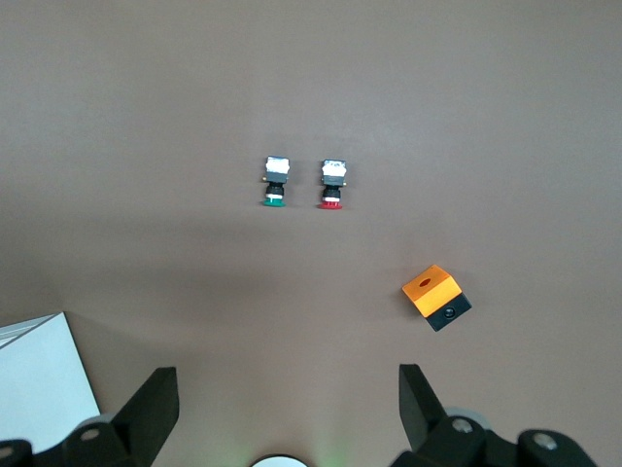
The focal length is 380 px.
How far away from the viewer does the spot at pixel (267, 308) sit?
The depth of the spot at pixel (267, 308) is 668 mm.
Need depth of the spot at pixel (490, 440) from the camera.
The distance between the lens and the spot at pixel (490, 440) is 102 mm.
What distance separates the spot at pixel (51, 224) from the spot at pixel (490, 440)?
In the real scene, the spot at pixel (51, 224) and the spot at pixel (490, 440) are separated by 724 mm, point to point.
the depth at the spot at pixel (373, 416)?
Measured from the camera, the spot at pixel (373, 416) is 715 mm away.
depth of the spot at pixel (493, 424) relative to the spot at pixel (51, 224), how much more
Along the viewing axis, the spot at pixel (493, 424) lies beyond the spot at pixel (51, 224) by 97 mm.
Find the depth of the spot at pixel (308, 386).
The distance between the lens and the spot at pixel (308, 386) is 699 mm.
